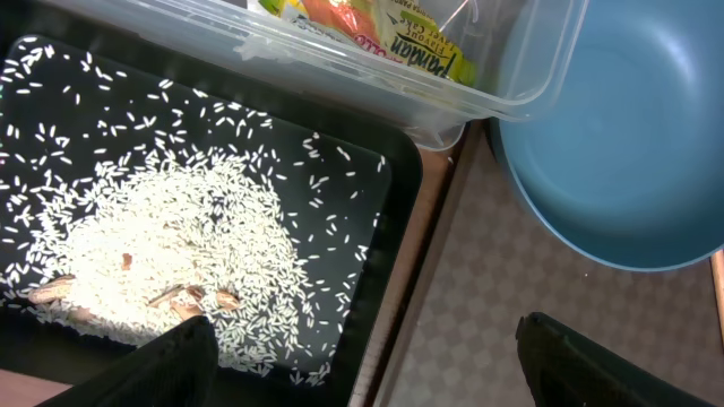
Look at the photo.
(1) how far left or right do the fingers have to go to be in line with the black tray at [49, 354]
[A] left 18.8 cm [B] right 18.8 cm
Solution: A
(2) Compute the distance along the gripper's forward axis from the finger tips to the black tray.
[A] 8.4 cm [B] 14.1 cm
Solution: A
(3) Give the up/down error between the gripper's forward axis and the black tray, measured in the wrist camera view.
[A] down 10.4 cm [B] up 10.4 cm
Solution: A
